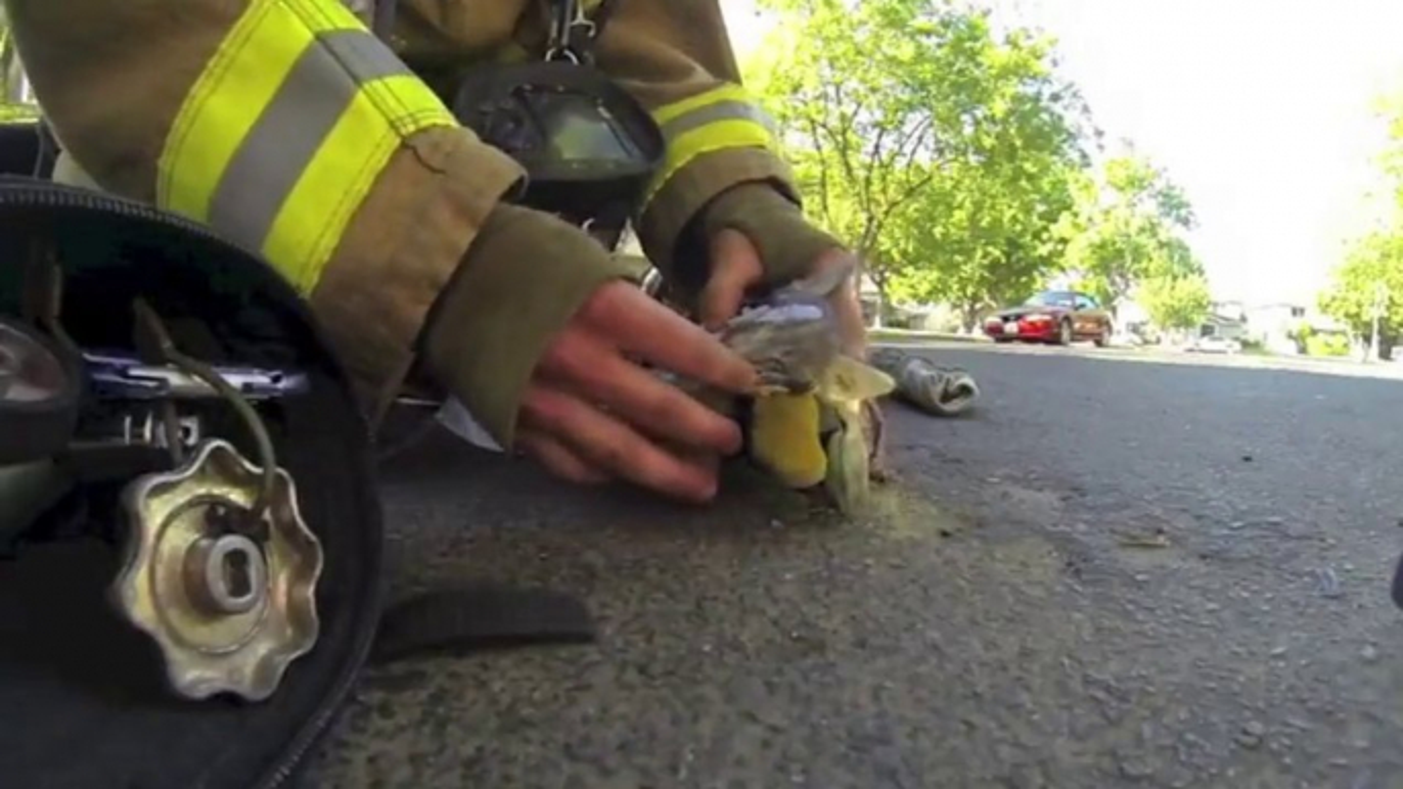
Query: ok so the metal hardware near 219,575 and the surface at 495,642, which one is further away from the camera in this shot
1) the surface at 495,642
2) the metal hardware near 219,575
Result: 1
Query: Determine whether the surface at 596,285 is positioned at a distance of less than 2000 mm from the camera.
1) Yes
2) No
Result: 1
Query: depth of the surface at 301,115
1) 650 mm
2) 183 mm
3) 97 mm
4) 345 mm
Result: 1
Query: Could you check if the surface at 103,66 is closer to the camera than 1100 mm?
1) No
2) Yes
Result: 2
